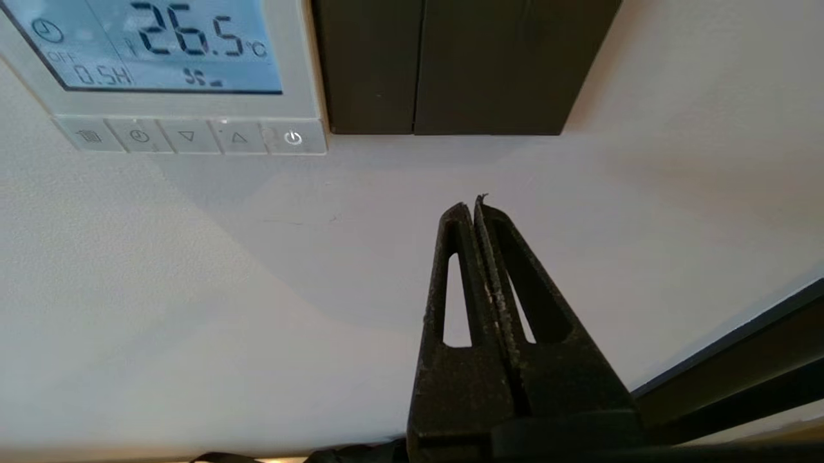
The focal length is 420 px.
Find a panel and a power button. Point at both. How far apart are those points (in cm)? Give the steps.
Panel: pixel (302, 64), depth ≈ 11.7 cm
Power button: pixel (293, 137), depth ≈ 13.7 cm
Difference in the image plane ≈ 1.8 cm
Depth difference = 13.7 − 11.7 = 2.0 cm
Straight-line distance = √(difference in the image plane² + depth difference²) = √(1.8² + 2.0²) = 2.7 cm
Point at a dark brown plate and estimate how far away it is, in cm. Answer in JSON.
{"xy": [451, 64], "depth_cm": 12.5}
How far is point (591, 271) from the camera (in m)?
0.251
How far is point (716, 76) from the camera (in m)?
0.145
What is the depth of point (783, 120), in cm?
16.3
